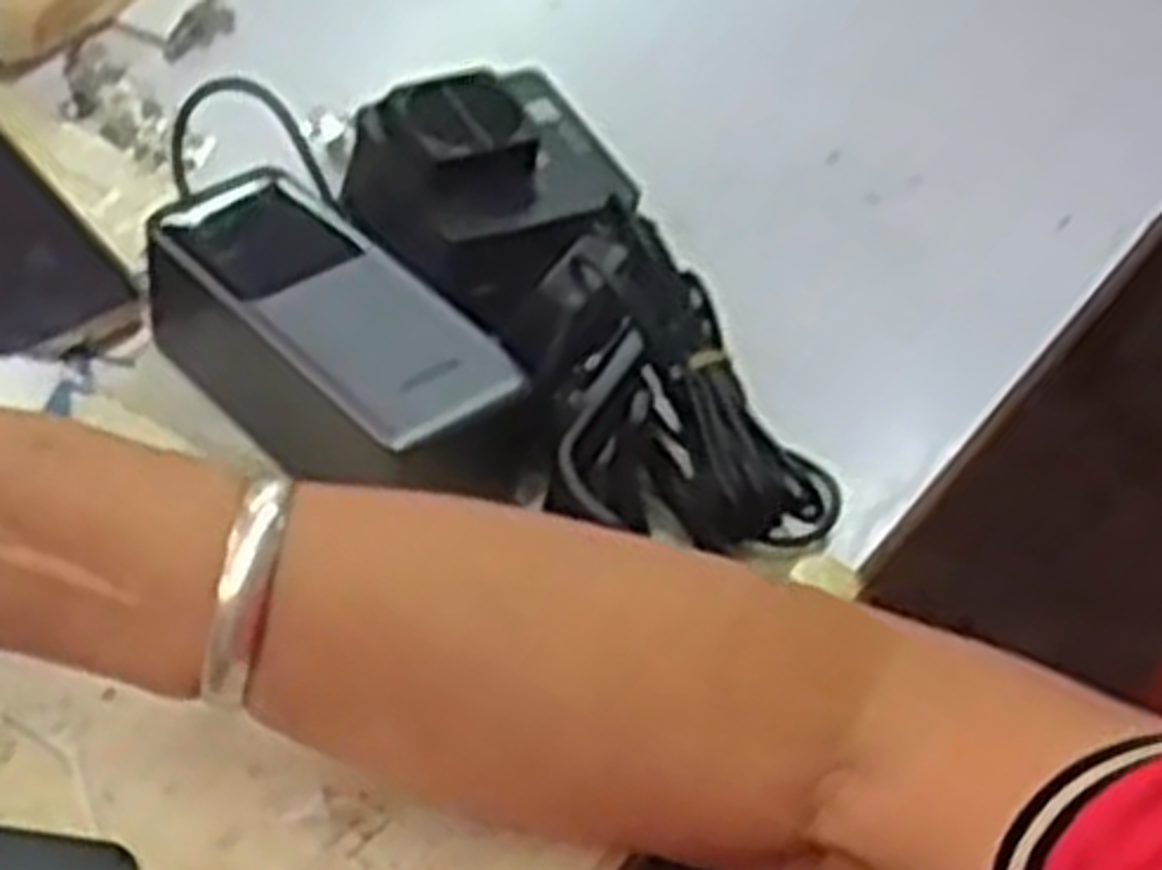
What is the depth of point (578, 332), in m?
0.501
